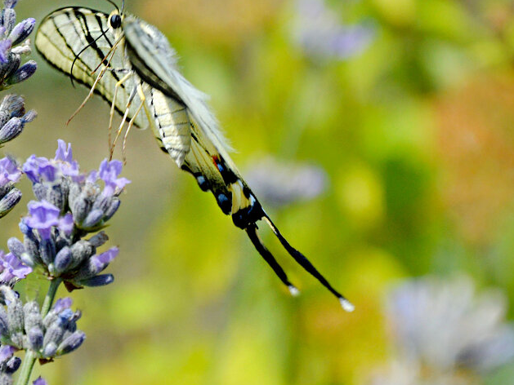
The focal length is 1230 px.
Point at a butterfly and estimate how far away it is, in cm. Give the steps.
Pixel: (159, 108)
Edge pixels: (69, 8), (345, 307)
Size in the image = sqrt((345 - 69)**2 + (307 - 8)**2) = 407 px
Actual size ~ 5.2 cm
Depth = focal length * actual size / size in the image = 1230 * 5.2 / 407 = 15.7 cm
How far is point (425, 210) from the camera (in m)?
0.223
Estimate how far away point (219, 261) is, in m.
0.238
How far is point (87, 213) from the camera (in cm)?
12.8
